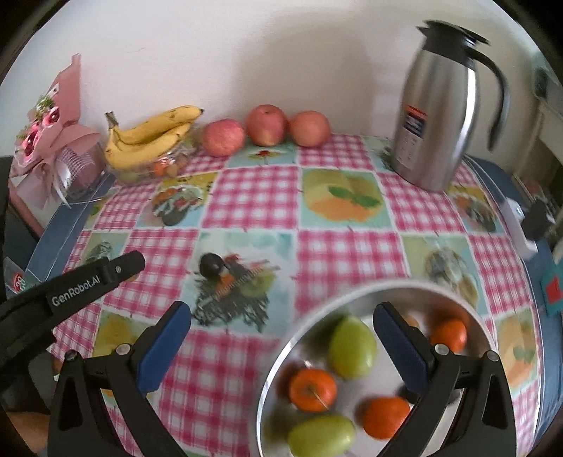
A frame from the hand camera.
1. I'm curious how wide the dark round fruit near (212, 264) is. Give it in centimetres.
2.5
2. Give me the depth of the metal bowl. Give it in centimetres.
16.2
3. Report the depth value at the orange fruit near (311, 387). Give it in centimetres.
12.8
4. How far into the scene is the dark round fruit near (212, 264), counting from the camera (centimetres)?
21.5
